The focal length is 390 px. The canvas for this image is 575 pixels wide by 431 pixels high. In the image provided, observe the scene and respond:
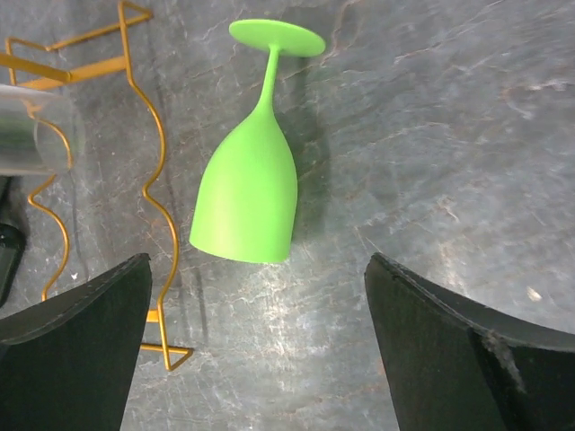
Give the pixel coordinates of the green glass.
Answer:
[252, 192]

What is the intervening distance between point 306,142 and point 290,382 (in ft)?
0.73

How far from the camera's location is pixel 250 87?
34.8 cm

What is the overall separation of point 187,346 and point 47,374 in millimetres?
343

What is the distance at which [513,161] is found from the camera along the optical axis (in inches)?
11.44

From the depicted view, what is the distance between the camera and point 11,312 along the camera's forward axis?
478 mm

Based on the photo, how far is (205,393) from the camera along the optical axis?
1.293 ft

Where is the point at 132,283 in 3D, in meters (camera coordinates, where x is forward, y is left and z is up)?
(0.123, 0.050, -0.022)

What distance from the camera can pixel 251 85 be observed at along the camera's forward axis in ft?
1.14

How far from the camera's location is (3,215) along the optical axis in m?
0.46

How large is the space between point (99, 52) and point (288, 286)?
1.029 feet

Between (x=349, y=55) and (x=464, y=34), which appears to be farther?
(x=349, y=55)

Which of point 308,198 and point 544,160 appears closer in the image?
point 544,160

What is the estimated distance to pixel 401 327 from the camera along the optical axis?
11.4cm

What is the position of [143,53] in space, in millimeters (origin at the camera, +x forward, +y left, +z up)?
(380, 145, 163)

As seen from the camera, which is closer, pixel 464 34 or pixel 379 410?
pixel 464 34

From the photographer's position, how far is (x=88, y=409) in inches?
3.60

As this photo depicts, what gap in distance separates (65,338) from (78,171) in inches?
15.55
